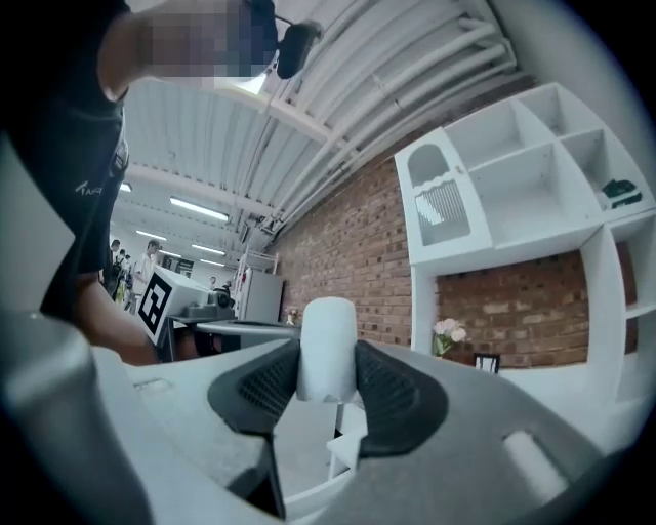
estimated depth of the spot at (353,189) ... 1.6 metres
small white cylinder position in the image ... (326,350)
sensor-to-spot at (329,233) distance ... 1.8 metres
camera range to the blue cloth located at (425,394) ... No blue cloth in this image
